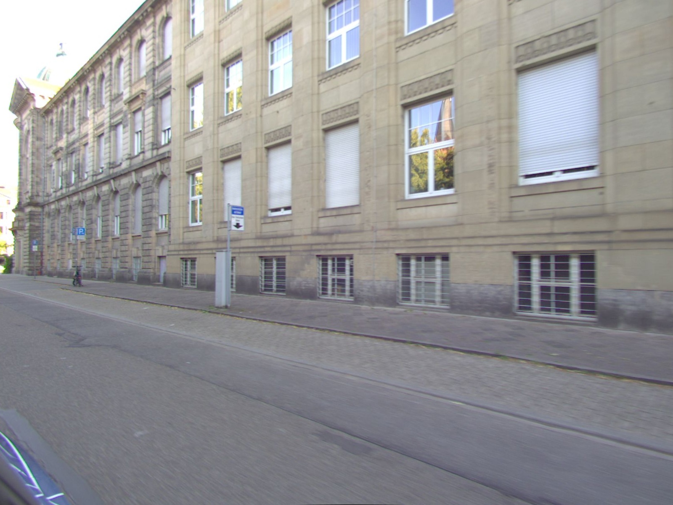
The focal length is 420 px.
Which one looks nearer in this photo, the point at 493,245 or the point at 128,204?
the point at 493,245

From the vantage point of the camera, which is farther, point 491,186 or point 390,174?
point 390,174

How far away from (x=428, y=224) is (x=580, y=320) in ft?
14.0

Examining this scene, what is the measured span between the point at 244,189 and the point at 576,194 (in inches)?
483

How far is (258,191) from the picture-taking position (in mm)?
16550

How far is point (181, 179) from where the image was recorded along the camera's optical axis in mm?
21192

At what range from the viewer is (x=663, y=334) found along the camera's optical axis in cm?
735

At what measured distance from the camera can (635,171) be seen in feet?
25.4

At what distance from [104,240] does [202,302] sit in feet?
57.3

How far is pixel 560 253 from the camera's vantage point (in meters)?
8.78

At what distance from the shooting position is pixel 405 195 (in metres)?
12.0

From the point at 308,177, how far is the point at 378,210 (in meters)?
3.34

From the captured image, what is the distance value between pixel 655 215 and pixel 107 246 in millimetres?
29969

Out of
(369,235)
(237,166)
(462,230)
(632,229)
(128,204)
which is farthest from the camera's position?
(128,204)

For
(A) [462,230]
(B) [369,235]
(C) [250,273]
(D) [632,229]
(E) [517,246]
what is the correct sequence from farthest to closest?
(C) [250,273] → (B) [369,235] → (A) [462,230] → (E) [517,246] → (D) [632,229]

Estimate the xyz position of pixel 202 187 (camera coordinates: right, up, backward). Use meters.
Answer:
(-7.04, 3.32, -22.41)

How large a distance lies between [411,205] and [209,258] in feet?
34.8

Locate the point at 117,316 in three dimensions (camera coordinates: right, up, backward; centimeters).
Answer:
(-655, -186, -1289)

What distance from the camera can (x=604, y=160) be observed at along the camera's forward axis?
27.1 ft

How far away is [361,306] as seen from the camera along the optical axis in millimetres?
12355

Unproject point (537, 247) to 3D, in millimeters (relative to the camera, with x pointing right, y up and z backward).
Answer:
(4349, 100, -8884)

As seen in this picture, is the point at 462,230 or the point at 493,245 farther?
the point at 462,230

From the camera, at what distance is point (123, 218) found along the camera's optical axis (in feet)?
87.7
